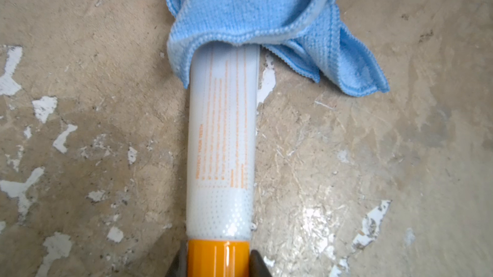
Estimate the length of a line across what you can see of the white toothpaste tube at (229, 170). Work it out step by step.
Real size ≈ 3.2 cm
Edge pixels: (187, 169), (254, 172)
Apparent size = sqrt((254 - 187)^2 + (172 - 169)^2) = 67 px
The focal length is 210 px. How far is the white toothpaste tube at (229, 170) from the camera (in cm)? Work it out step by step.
Distance = focal length * real size / apparent size = 210 * 3.2 / 67 = 10.0 cm
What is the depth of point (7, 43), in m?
0.13
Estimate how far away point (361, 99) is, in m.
0.14
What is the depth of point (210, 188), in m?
0.09
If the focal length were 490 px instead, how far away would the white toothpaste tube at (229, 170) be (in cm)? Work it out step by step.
Distance = focal length * real size / apparent size = 490 * 3.2 / 67 = 23.4 cm
